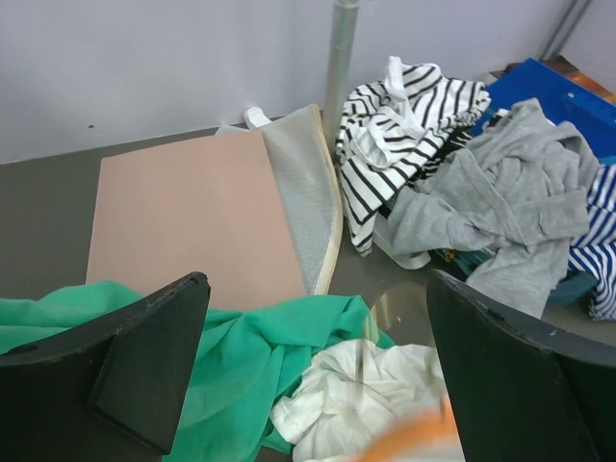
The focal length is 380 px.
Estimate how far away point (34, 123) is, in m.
0.503
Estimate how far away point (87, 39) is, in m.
0.453
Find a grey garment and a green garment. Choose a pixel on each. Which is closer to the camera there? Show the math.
Grey garment: at (507, 194), depth ≈ 39.2 cm
Green garment: at (253, 355), depth ≈ 31.9 cm
Compare the depths: 31.9 < 39.2
Closer: green garment
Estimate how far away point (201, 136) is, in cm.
59.7
